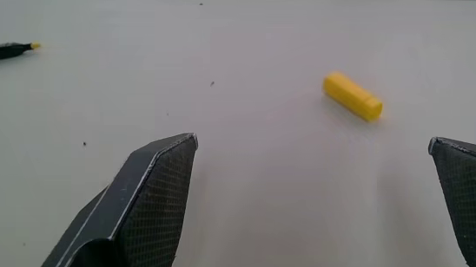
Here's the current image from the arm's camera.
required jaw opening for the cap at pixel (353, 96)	13 millimetres
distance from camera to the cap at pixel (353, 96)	170 millimetres
